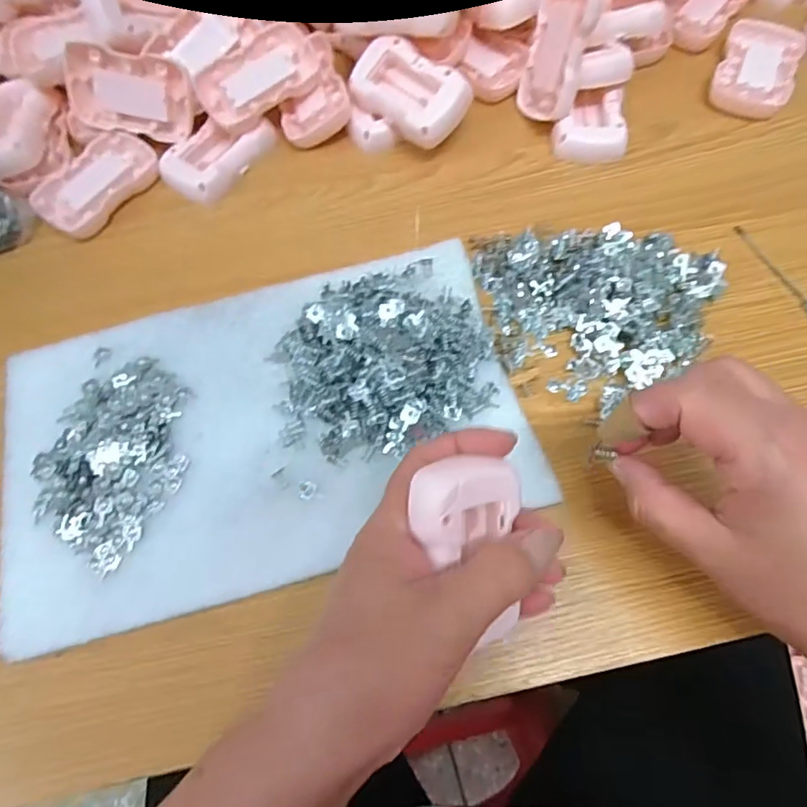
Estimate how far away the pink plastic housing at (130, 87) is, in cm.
39.0
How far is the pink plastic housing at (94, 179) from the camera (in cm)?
39.8
